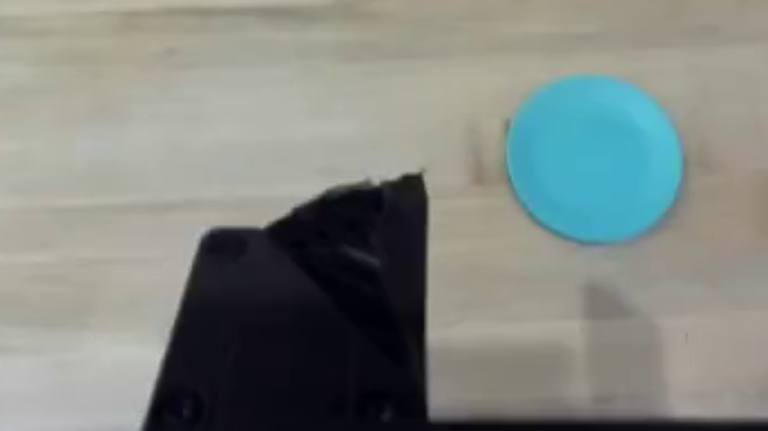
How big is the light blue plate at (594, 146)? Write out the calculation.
True span ≈ 11.4 cm
Edge pixels: (507, 159), (682, 159)
Span in pixels = 682 - 507 = 175 px
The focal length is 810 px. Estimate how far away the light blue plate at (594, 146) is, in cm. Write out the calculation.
Distance = focal length * true span / span in pixels = 810 * 11.4 / 175 = 52.8 cm
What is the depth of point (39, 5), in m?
0.564
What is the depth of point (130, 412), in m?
0.486
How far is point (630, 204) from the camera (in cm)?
52.3
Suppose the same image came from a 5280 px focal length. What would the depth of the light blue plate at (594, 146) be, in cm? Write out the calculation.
Distance = focal length * true span / span in pixels = 5280 * 11.4 / 175 = 344.0 cm
